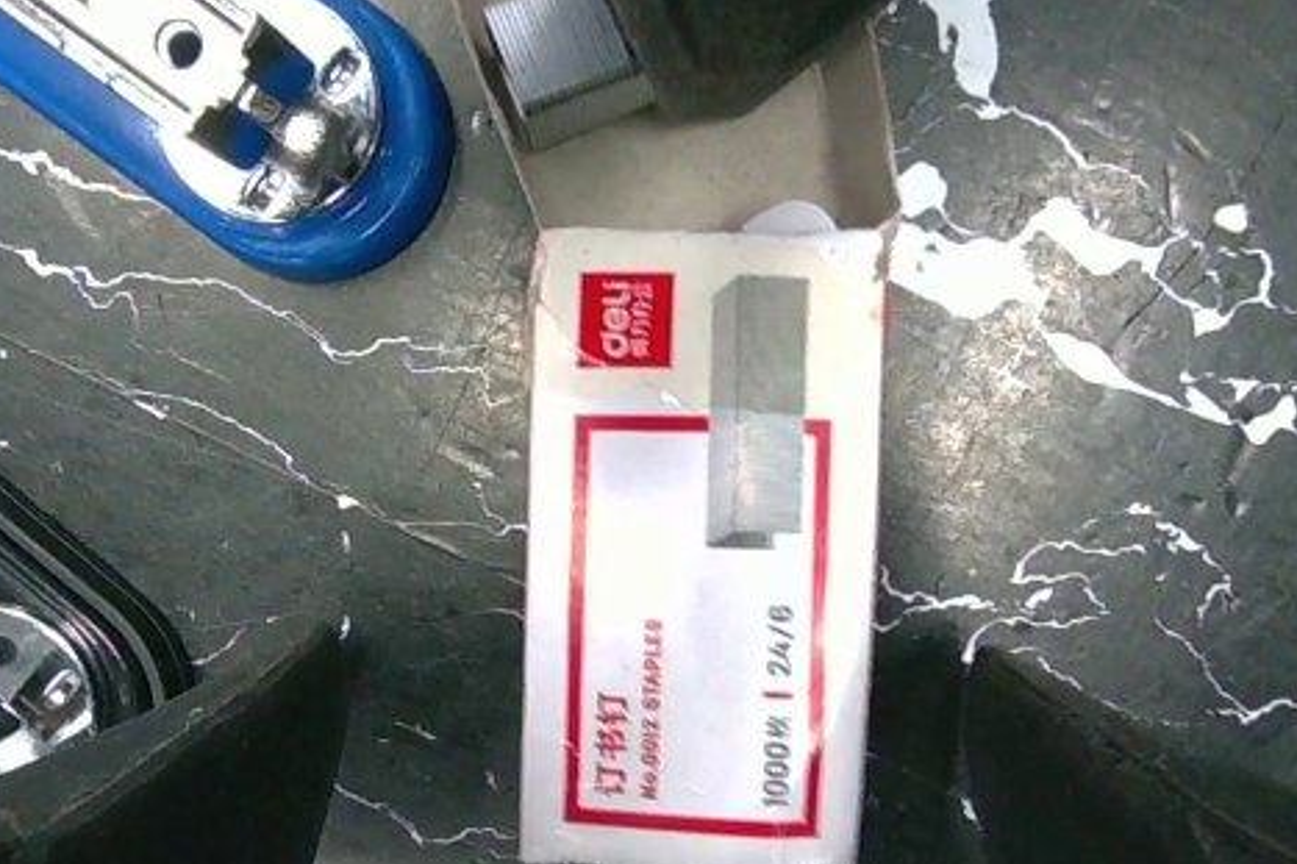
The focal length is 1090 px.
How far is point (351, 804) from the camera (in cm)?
15.8
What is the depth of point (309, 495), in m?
0.15
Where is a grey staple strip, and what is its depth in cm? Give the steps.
Position in the image: (756, 312)
Edges: (754, 549), (760, 276)
Size in pixels = sqrt((760 - 754)**2 + (549 - 276)**2) = 273 px
Actual size ~ 2.8 cm
Distance = focal length * actual size / size in pixels = 1090 * 2.8 / 273 = 11.2 cm
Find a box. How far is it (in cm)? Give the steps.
Position in the image: (715, 256)
Edges: (531, 460), (875, 458)
Size in pixels = sqrt((875 - 531)**2 + (460 - 458)**2) = 344 px
Actual size ~ 3.6 cm
Distance = focal length * actual size / size in pixels = 1090 * 3.6 / 344 = 11.4 cm
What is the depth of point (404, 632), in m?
0.15
